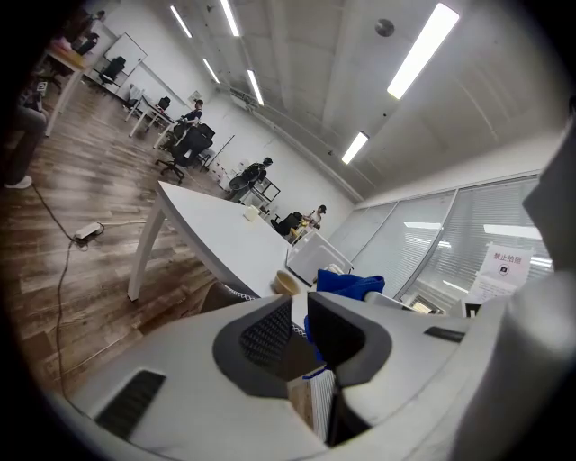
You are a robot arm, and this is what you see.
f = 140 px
Quick one: depth of the spot at pixel (363, 131)? Roughly is fine.
Answer:
6 feet
What's the distance to the spot at pixel (193, 178) from the camera position? Roughly is fine.
Answer:
8 feet
Please tell me the depth of the spot at pixel (322, 113) as seen from the camera. Roughly is fine.
Answer:
9 feet
which of the spot at pixel (305, 172) and the spot at pixel (324, 108) does the camera see from farther away
Answer:
the spot at pixel (305, 172)
